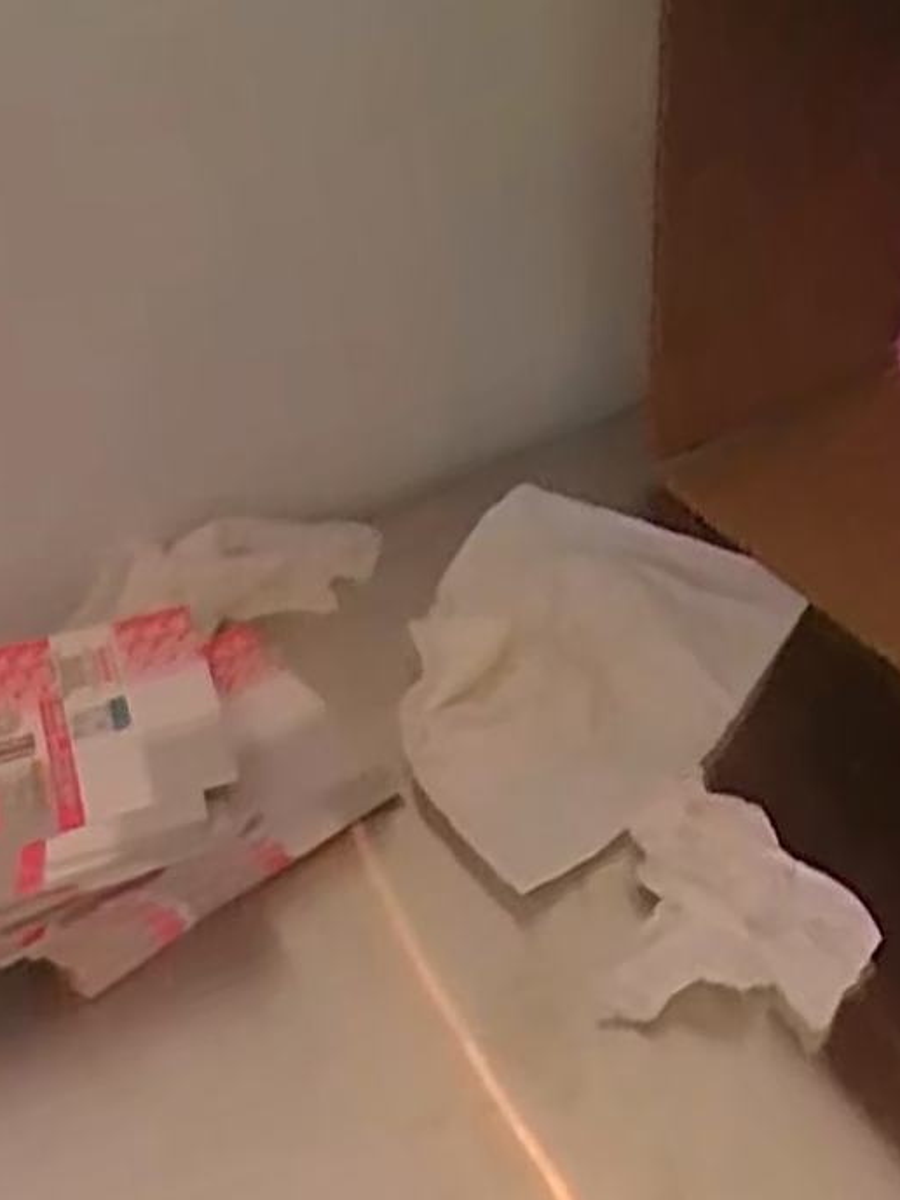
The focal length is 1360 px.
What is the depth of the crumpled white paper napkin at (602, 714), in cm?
46.3
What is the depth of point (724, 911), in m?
0.379
